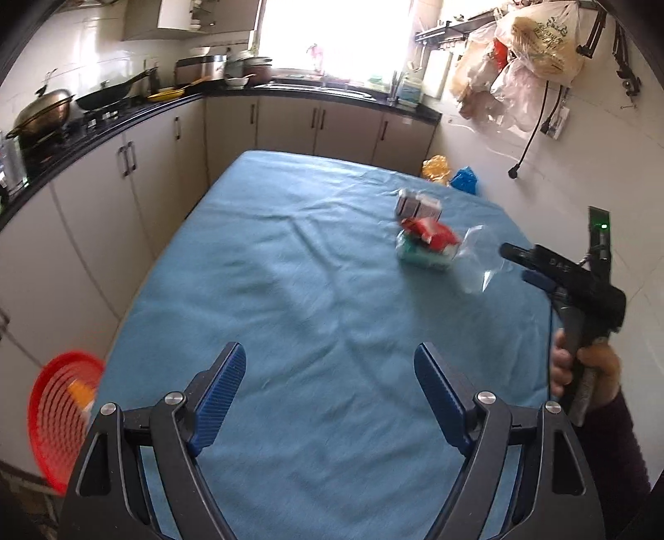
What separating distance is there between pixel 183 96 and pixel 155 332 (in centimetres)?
140.6

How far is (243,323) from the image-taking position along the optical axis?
22.5 cm

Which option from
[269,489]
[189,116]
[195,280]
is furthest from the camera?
[189,116]

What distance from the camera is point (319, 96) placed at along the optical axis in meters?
1.180

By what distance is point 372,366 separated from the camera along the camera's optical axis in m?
0.219

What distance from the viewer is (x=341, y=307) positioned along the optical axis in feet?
0.854

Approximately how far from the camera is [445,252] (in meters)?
0.318

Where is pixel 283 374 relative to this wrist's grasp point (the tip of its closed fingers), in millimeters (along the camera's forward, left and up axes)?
(68, 39, -47)

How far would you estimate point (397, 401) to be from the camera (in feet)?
0.650

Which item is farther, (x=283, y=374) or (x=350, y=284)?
(x=350, y=284)

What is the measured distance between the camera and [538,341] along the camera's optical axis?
0.271m

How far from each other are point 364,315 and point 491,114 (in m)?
1.051

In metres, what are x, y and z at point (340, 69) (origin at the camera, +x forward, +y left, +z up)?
(1.412, -0.077, 1.516)

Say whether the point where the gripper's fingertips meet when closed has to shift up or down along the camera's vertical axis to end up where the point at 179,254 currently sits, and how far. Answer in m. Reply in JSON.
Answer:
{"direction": "up", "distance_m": 0.061}

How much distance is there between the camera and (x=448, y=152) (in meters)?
1.133

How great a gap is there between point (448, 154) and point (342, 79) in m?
1.029

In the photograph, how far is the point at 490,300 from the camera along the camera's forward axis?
12.25 inches

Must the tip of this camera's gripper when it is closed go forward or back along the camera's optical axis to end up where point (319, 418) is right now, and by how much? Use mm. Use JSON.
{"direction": "forward", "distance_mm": 47}

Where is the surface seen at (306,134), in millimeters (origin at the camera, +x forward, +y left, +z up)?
(1345, 144, 841)

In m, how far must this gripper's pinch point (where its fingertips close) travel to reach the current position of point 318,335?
0.104

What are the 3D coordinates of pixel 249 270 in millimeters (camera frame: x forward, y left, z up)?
(273, 89, 7)

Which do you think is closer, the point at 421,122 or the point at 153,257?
the point at 153,257

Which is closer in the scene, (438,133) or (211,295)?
(211,295)

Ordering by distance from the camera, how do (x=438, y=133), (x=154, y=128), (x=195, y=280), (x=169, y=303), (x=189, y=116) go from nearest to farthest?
(x=169, y=303) → (x=195, y=280) → (x=154, y=128) → (x=189, y=116) → (x=438, y=133)

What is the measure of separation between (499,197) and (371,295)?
31.60 inches

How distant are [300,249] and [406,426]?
0.228m

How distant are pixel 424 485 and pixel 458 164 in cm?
126.3
